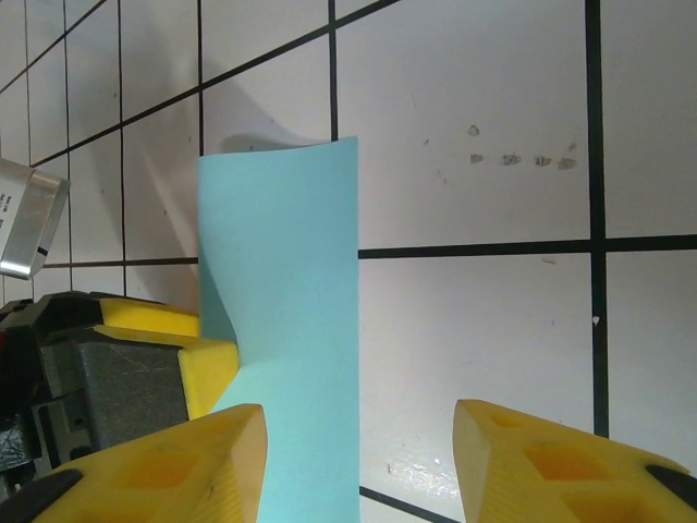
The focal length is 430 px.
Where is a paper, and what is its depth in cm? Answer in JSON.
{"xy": [277, 209], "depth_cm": 21.0}
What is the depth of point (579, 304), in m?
0.13
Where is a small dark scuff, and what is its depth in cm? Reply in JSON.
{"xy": [509, 158], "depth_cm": 14.2}
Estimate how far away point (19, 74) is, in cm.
44.9
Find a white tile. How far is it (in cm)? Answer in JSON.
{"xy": [160, 144], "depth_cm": 27.6}
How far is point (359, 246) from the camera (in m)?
0.18
